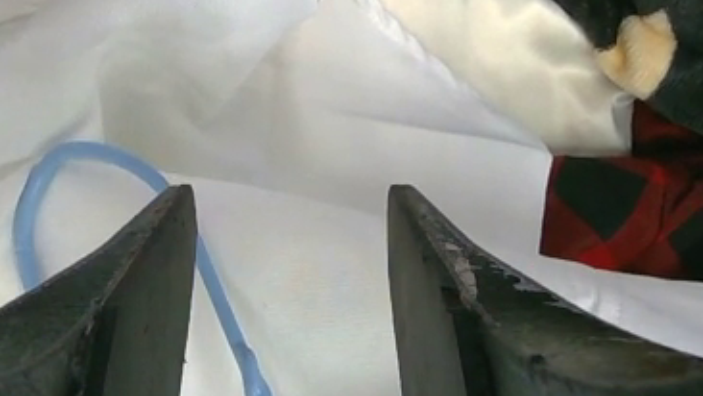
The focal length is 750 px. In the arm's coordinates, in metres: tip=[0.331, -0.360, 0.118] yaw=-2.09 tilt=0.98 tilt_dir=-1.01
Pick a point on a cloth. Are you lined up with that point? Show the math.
Cloth: pixel (696, 208)
Going straight down, the gripper lands at: (102, 153)
Offset right in the picture ≈ 0.234 m
Offset up in the picture ≈ -0.035 m
Picture right, in the arm's axes = (cos(yaw), sin(yaw)) = (cos(-2.09), sin(-2.09)) = (-0.496, -0.868)
Picture up, in the arm's axes = (-sin(yaw), cos(yaw)) = (0.868, -0.496)
Move = offset right × picture right + offset up × picture up = 0.234 × (-0.496, -0.868) + (-0.035) × (0.868, -0.496) = (-0.146, -0.186) m
New position = tip + move = (0.331, -0.360) + (-0.146, -0.186) = (0.185, -0.546) m
Distance to move = √((-0.146)² + (-0.186)²) = 0.236 m
Lined up (within 0.02 m)? 0.236 ≥ 0.02, so no
